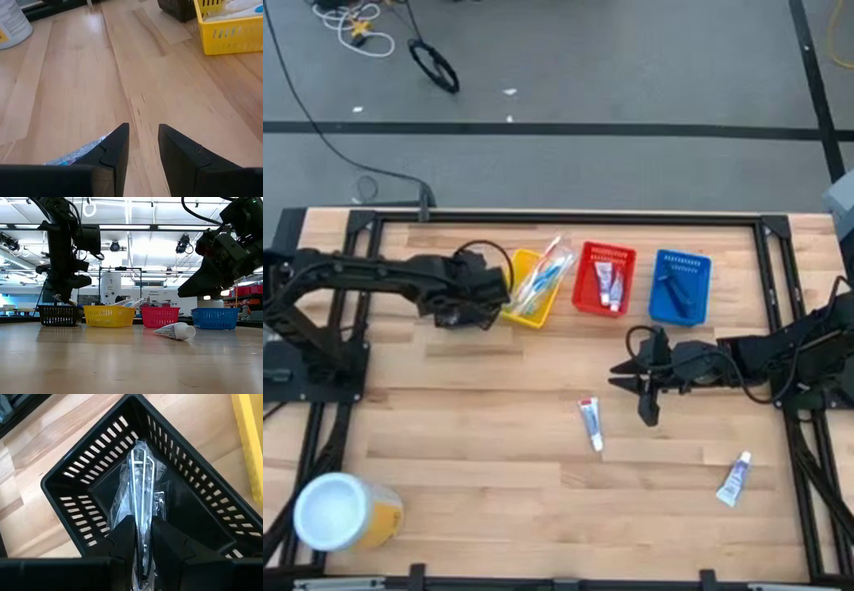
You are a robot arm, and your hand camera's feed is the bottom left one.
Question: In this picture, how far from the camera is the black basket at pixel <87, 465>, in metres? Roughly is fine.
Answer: The black basket at pixel <87, 465> sits about 0.17 m away.

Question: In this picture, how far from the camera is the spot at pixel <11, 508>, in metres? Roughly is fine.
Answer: The spot at pixel <11, 508> sits about 0.23 m away.

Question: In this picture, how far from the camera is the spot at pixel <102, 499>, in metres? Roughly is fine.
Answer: The spot at pixel <102, 499> sits about 0.19 m away.

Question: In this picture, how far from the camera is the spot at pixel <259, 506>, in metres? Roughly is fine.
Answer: The spot at pixel <259, 506> sits about 0.15 m away.

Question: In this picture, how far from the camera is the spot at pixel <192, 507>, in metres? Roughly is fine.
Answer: The spot at pixel <192, 507> sits about 0.16 m away.

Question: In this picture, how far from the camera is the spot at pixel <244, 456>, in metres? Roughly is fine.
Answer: The spot at pixel <244, 456> sits about 0.16 m away.

